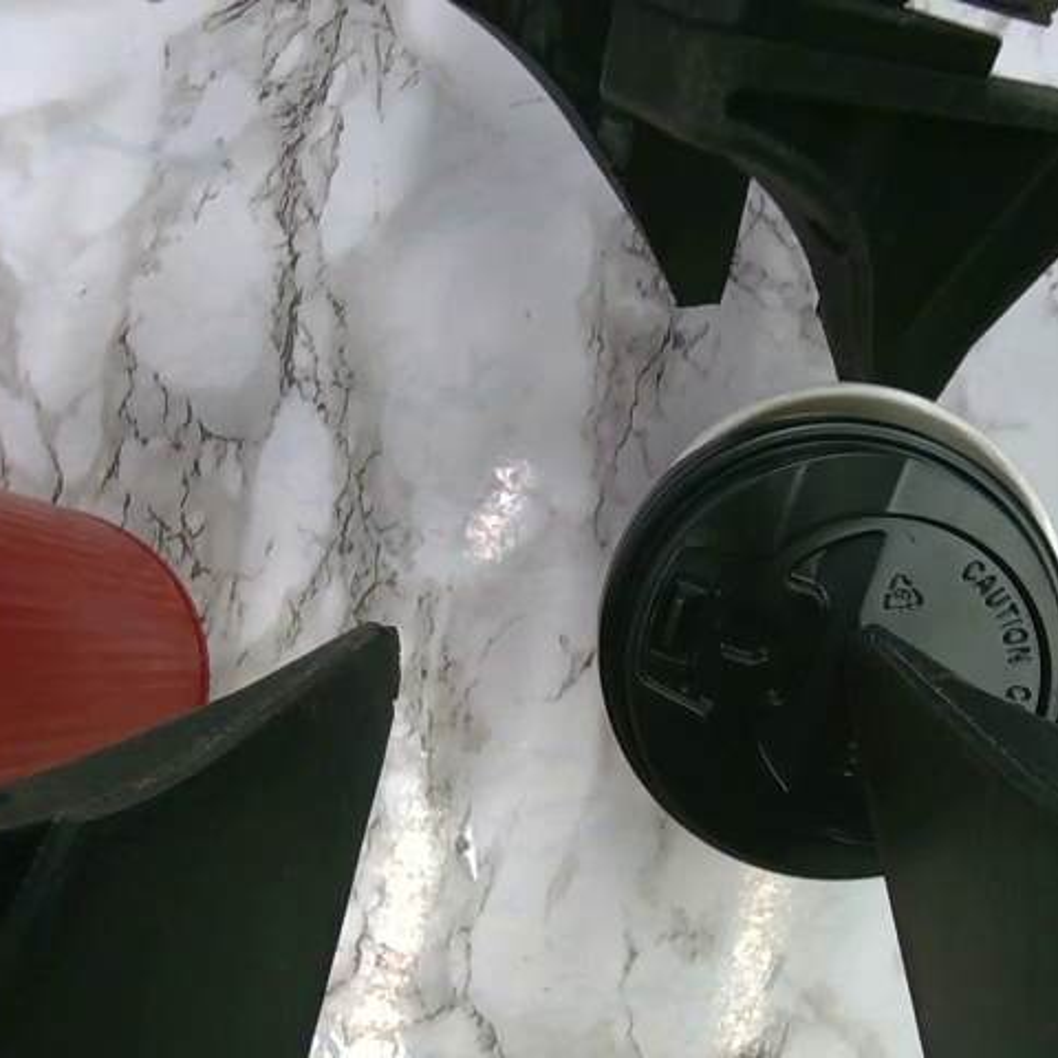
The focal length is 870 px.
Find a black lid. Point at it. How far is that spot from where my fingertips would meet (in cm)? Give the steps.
Where the fingertips would meet: pixel (618, 648), depth ≈ 14.9 cm
Black lid: pixel (838, 629), depth ≈ 15.0 cm
Ahead = object depth − fingertip depth = 15.0 − 14.9 = 0.1 cm
Right of the fingertips ≈ 3.8 cm
Down from the fingertips ≈ -0.3 cm
Straight-line distance = √(ahead² + right² + down²) = √(0.1² + 3.8² + (-0.3)²) = 3.8 cm
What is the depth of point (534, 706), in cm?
26.3
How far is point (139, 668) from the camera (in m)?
0.214
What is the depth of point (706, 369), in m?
0.284
